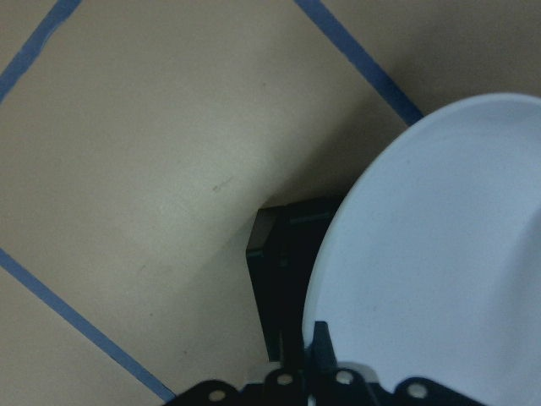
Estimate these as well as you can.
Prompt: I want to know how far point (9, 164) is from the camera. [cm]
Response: Around 23.7 centimetres.

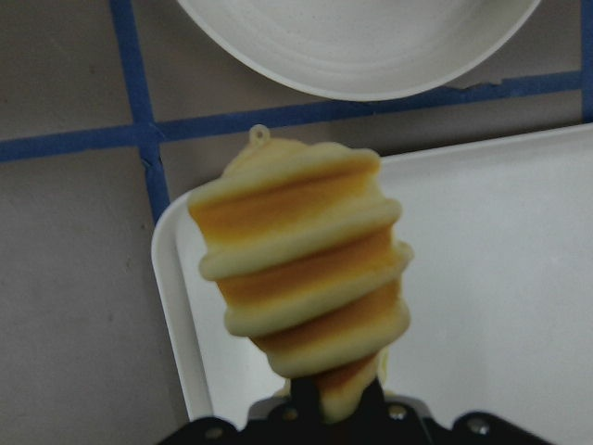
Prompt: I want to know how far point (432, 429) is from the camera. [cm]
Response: Around 10.6 centimetres.

